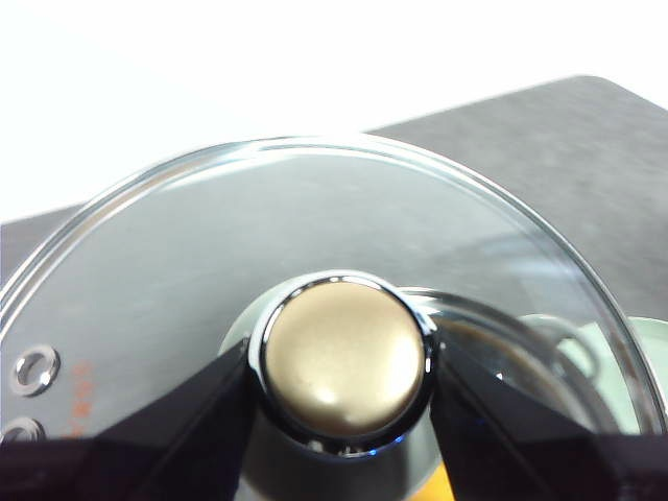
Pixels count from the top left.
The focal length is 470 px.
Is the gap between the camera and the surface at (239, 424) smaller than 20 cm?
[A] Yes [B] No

A

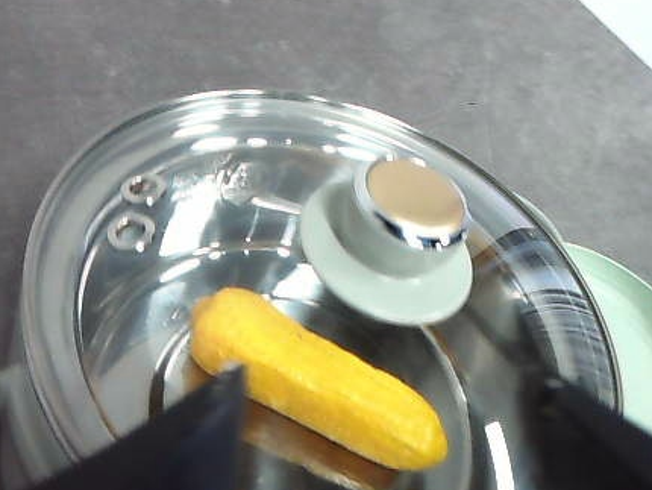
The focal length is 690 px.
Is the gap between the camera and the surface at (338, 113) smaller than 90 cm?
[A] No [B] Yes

B

